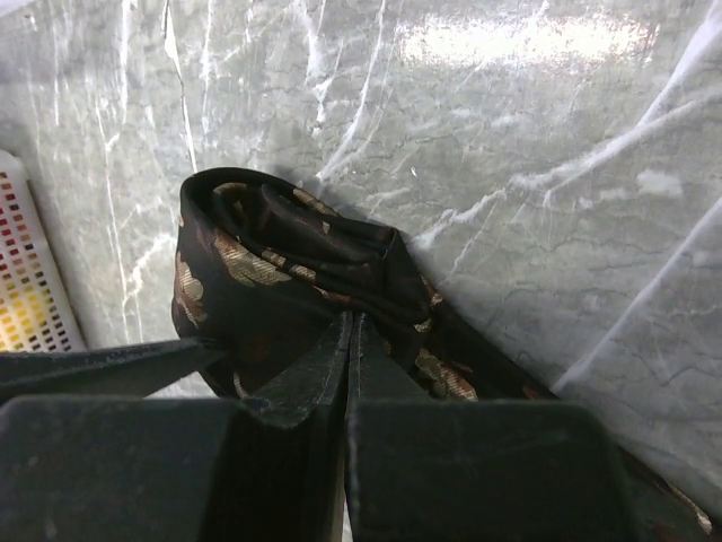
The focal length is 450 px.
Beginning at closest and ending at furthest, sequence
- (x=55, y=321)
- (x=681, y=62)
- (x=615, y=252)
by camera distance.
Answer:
(x=681, y=62) → (x=615, y=252) → (x=55, y=321)

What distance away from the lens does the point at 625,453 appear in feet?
0.405

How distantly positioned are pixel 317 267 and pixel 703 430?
11.3cm

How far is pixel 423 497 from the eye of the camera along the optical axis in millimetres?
30

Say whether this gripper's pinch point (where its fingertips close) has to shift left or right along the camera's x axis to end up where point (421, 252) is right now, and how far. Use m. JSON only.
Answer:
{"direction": "right", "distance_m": 0.023}

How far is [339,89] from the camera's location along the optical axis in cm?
14.7

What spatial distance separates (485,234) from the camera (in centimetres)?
13.0

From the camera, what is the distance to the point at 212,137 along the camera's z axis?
20.5cm

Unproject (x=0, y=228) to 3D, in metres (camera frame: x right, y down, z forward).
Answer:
(-0.352, -0.038, 0.417)

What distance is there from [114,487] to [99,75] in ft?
0.978

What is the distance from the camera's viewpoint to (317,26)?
144mm

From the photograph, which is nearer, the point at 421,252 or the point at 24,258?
the point at 421,252

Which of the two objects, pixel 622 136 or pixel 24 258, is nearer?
pixel 622 136

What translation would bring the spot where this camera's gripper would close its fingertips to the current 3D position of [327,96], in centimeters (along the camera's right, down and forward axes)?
(-0.9, -7.7, 0.2)

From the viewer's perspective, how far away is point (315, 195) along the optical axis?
0.565ft

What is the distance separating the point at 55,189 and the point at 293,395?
421 millimetres

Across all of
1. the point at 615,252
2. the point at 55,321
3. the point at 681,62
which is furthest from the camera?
the point at 55,321

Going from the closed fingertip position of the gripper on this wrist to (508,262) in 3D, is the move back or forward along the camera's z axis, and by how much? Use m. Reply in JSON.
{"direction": "back", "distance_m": 0.021}

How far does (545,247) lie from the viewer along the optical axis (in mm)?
120

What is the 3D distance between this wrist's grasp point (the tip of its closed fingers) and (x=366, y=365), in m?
0.053

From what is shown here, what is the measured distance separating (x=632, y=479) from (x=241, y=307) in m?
0.127

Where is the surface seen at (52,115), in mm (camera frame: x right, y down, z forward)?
(-242, -116, 334)

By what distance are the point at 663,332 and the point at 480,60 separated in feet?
0.270

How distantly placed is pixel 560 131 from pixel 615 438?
0.087 metres

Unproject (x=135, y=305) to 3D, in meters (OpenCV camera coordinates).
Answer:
(-0.190, 0.030, 0.358)

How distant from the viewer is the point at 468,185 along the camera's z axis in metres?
0.128

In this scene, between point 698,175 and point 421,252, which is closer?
point 698,175
